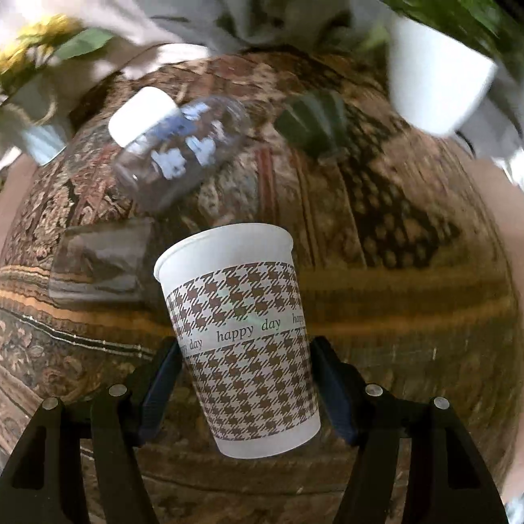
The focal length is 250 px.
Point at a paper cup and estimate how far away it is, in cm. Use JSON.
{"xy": [241, 339], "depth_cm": 8.6}
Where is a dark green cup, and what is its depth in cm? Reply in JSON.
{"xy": [312, 119], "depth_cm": 17.3}
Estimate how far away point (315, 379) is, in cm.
9.8
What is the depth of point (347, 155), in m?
0.213
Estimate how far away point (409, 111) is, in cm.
21.2
